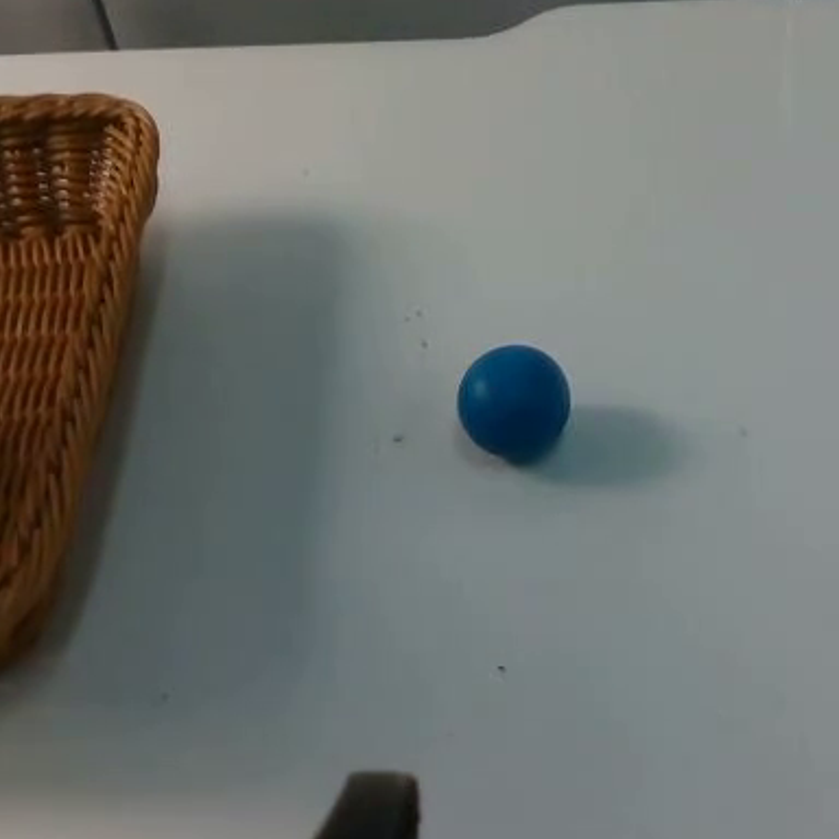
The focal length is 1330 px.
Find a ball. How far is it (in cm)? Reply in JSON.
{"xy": [514, 400], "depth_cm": 50.5}
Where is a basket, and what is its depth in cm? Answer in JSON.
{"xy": [101, 149], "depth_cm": 62.1}
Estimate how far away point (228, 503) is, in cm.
53.4
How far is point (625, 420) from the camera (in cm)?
54.5
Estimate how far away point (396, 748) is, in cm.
45.4
